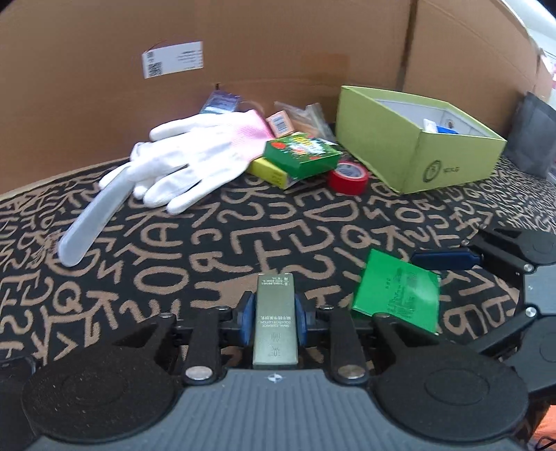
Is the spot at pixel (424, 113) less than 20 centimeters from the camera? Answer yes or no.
No.
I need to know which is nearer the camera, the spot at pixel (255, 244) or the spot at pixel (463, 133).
spot at pixel (255, 244)
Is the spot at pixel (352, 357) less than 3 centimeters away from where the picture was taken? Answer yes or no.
No.
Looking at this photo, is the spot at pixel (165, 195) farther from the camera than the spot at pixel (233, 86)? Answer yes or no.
No.
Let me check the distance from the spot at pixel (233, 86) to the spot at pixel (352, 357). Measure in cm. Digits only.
36.1
